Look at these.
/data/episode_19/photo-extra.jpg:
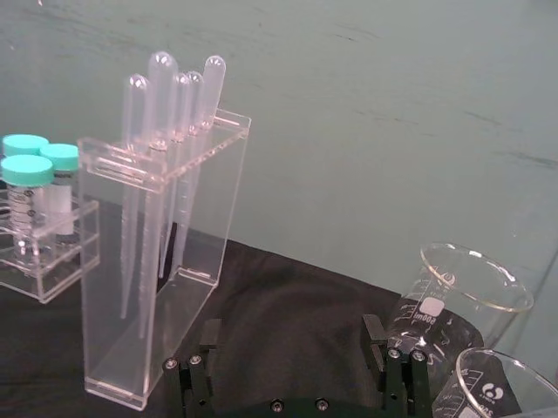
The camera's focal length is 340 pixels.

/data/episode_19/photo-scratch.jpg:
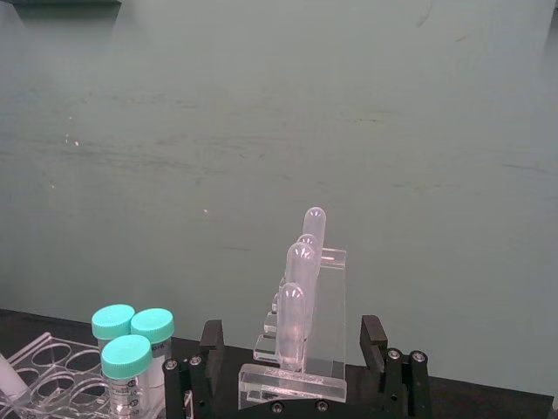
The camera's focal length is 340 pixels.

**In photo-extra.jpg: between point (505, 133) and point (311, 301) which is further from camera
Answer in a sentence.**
I think point (505, 133).

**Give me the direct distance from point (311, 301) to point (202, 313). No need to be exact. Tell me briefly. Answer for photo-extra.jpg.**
Just about 5 inches.

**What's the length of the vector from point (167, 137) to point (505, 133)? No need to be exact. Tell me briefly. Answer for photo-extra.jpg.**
Just about 27 inches.

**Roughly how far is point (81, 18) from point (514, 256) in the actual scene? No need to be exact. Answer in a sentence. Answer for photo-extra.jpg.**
They're about 43 inches apart.

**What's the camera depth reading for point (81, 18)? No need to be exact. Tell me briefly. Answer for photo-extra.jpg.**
29 inches, roughly.

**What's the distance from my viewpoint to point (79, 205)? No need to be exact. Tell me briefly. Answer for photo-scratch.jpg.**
33 inches.

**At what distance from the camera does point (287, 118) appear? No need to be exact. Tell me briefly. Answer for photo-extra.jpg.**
Roughly 29 inches.

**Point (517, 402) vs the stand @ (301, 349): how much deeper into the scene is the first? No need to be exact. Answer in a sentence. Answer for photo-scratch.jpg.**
Depth difference is 8 inches.

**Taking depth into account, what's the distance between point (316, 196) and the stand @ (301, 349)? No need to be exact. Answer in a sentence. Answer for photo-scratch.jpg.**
It's about 23 inches.

